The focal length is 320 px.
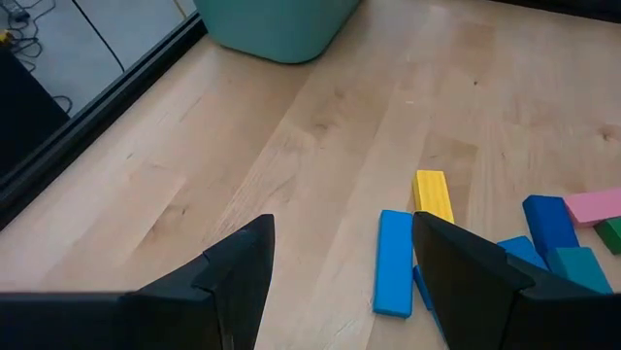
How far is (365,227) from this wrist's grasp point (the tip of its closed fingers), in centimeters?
14.9

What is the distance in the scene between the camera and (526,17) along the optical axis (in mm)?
423

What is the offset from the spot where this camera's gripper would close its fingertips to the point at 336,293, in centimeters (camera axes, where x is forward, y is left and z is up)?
(11.6, -0.6, -6.3)

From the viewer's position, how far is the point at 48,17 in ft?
6.776

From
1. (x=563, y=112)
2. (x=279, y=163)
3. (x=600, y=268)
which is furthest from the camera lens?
(x=563, y=112)

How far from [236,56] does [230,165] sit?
163 millimetres

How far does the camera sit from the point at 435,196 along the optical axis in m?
0.253

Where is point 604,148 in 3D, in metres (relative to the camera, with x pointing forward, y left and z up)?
(0.296, -0.277, 0.028)

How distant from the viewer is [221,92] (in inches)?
13.51

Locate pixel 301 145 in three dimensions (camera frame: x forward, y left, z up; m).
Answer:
(0.301, 0.011, 0.031)

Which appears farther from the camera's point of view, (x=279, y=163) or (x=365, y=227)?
(x=279, y=163)

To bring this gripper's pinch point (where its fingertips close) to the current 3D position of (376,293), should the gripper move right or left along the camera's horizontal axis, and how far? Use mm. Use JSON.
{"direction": "right", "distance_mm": 33}

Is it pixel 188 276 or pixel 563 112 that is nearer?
pixel 188 276

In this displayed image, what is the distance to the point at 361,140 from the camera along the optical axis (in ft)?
1.000

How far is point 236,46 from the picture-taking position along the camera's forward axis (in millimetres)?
370

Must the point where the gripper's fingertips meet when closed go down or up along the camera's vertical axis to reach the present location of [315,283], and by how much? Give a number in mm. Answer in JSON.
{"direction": "down", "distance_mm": 58}

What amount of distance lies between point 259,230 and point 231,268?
0.022m

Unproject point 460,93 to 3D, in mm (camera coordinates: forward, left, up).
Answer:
(339, -160, 91)

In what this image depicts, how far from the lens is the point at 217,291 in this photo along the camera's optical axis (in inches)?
2.35

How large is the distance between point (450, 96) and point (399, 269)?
0.211 m

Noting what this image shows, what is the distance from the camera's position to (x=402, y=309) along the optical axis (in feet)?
0.673

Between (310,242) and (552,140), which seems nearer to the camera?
(310,242)

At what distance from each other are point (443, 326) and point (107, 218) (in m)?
0.269

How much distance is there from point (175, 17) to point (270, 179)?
2.293 metres

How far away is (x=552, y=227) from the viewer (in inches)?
9.25

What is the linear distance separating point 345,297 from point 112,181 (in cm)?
22.6

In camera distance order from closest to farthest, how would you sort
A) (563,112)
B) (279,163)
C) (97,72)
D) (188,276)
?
1. (188,276)
2. (279,163)
3. (563,112)
4. (97,72)
